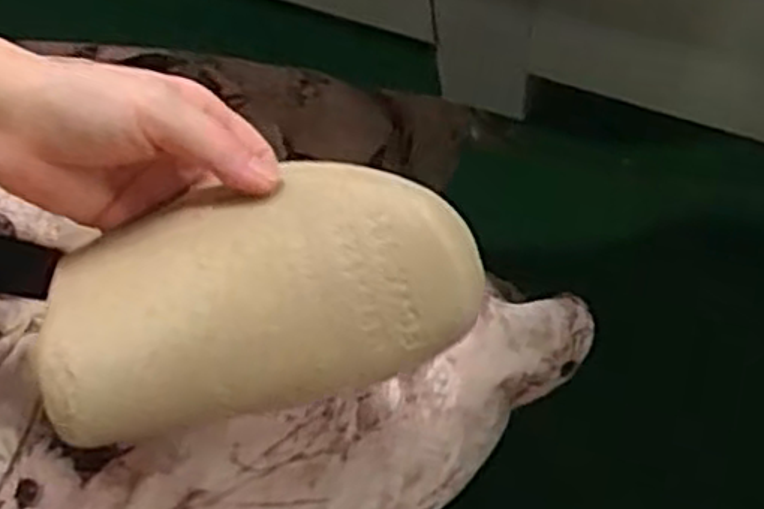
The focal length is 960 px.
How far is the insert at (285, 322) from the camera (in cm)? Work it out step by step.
Edges: (30, 359), (478, 247)
Actual span ≈ 19.0 cm
Span in pixels = √((478 − 30)² + (359 − 247)²) = 462 px
Depth = focal length × actual span ÷ span in pixels = 960 × 19.0 ÷ 462 = 39.5 cm
